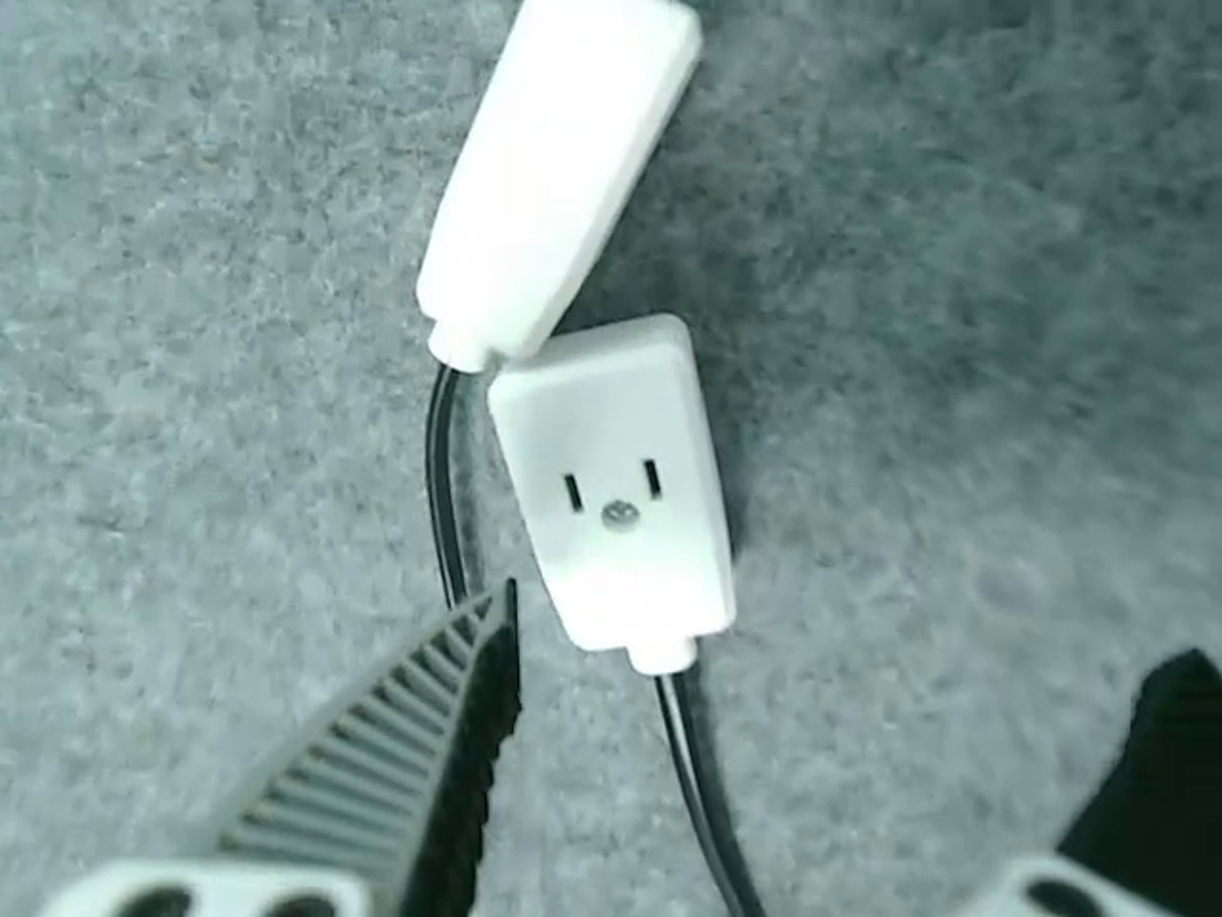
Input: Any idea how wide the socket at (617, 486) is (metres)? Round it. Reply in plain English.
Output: The width of the socket at (617, 486) is 0.03 m.
